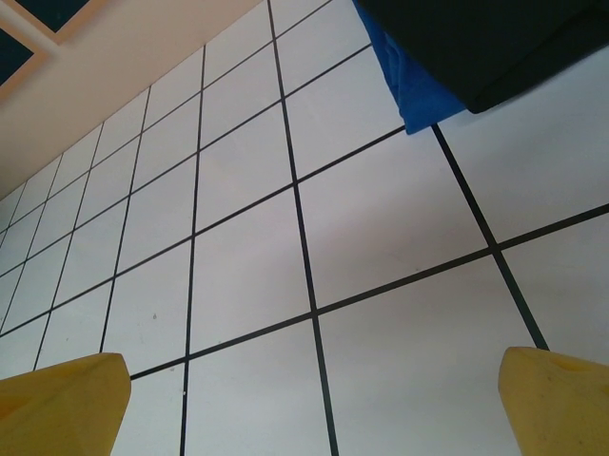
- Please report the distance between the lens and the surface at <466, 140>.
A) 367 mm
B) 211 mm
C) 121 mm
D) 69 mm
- B
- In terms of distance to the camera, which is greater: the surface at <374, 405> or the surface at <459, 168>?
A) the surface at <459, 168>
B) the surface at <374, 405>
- A
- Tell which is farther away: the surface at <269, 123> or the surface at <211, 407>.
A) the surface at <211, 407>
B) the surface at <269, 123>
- B
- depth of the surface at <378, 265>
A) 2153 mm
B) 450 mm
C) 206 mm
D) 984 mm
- C
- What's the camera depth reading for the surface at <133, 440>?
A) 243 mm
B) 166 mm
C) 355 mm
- A
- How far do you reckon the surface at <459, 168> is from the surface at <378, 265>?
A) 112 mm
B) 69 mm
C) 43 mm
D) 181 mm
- B
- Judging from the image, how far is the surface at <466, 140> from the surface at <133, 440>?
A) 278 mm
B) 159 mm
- A
